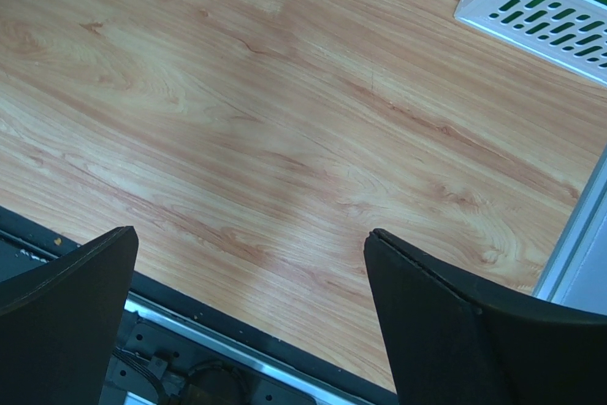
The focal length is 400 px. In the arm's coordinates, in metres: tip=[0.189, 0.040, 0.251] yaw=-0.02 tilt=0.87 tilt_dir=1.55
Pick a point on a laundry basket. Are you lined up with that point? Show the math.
Laundry basket: at (582, 30)
Going straight down, the gripper lands at: (251, 203)
Offset right in the image ≈ 0.274 m
Offset up in the image ≈ 0.144 m
Image right, in the arm's axes = (cos(yaw), sin(yaw)) = (cos(-0.02), sin(-0.02)) = (1.000, -0.020)
Image up, in the arm's axes = (-sin(yaw), cos(yaw)) = (0.020, 1.000)
Move = offset right × image right + offset up × image up = 0.274 × (1.000, -0.020) + 0.144 × (0.020, 1.000) = (0.277, 0.139) m
Goal = tip + move = (0.189, 0.040) + (0.277, 0.139) = (0.466, 0.179) m
Distance to move = √(0.277² + 0.139²) = 0.310 m
Lined up (within 0.02 m)? 0.310 ≥ 0.02, so no
